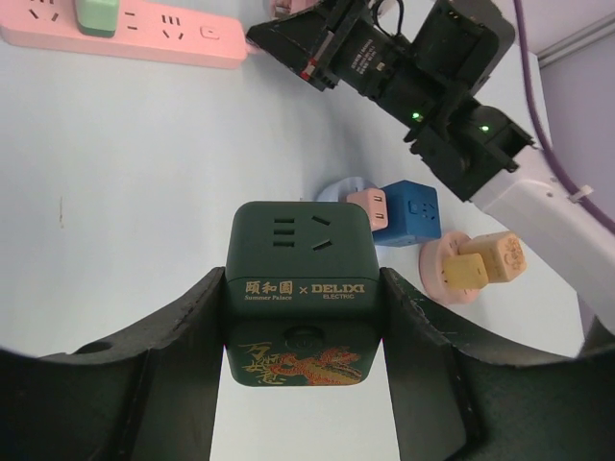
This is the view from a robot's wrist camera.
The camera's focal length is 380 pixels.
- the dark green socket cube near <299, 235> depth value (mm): 142
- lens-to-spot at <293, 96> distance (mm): 431
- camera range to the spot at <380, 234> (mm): 405
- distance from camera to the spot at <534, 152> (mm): 326
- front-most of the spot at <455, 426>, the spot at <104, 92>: spot at <455, 426>
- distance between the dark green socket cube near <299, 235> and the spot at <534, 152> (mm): 282
